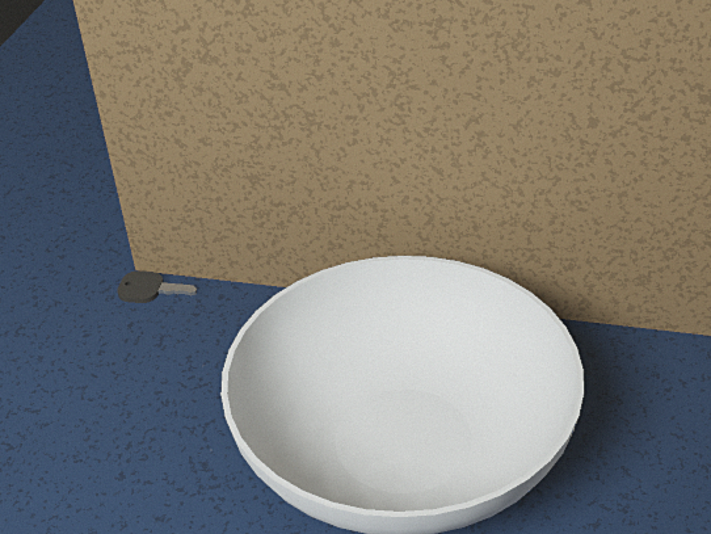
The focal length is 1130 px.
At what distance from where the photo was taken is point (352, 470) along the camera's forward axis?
0.59 metres

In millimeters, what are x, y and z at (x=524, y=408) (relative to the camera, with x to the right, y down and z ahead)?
(90, 76, 602)

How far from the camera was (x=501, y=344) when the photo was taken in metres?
0.63

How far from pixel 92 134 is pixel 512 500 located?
0.48 meters

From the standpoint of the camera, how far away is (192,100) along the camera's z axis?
2.077 ft

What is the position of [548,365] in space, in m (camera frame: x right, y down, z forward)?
(0.103, 0.053, 0.600)

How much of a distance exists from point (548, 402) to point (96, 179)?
38.7cm

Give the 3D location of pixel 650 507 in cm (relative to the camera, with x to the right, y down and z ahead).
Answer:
(14.9, 12.1, 56.7)

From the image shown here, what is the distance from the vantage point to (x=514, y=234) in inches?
25.30

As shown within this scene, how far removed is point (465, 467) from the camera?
0.59m

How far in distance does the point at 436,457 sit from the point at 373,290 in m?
0.11

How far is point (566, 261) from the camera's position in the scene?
2.123 ft

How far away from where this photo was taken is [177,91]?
0.63m

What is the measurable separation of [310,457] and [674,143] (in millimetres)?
251

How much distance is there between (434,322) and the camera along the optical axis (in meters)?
0.65

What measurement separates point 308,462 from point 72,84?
1.499 ft

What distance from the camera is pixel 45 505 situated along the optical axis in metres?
0.59
